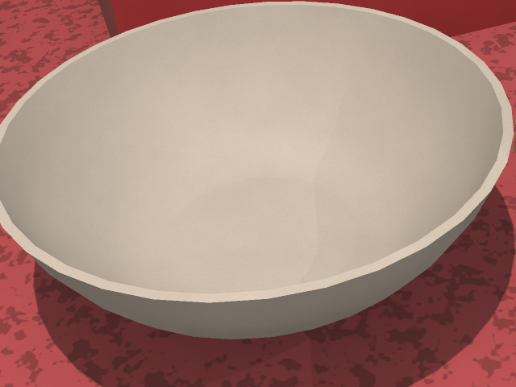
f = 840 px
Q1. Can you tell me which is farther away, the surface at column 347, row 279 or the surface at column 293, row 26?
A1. the surface at column 293, row 26

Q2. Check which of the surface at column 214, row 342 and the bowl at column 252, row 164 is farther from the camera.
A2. the bowl at column 252, row 164

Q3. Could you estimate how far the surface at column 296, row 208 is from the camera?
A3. about 31.0 centimetres

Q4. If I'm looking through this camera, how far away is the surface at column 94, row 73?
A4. about 31.7 centimetres

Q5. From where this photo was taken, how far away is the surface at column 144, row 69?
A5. about 32.9 centimetres

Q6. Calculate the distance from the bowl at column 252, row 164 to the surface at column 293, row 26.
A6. about 5.7 centimetres

